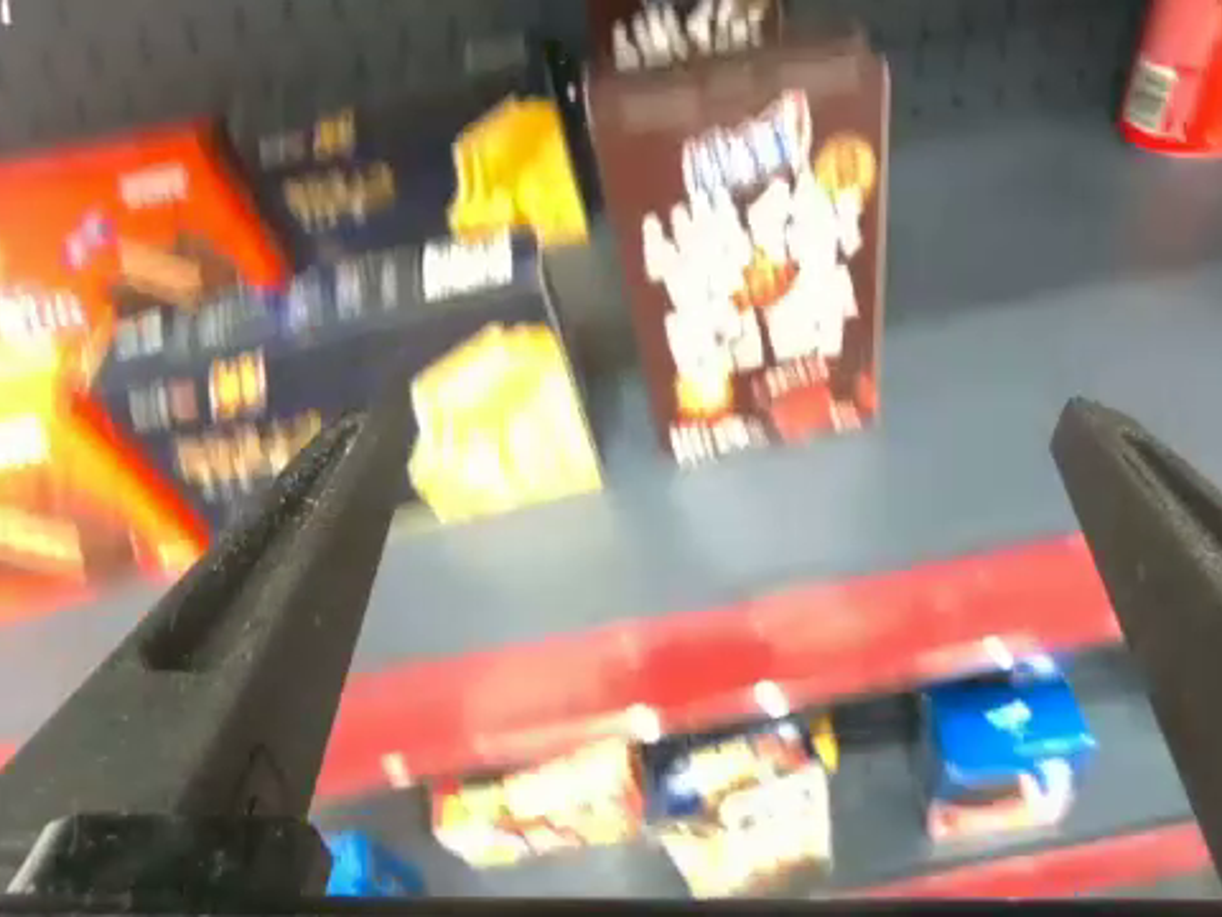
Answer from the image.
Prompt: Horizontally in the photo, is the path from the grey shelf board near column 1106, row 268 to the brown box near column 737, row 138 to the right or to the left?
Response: left

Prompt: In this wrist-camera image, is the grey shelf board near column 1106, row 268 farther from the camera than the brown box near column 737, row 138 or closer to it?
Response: farther

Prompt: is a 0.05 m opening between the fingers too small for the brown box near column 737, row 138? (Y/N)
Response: Y

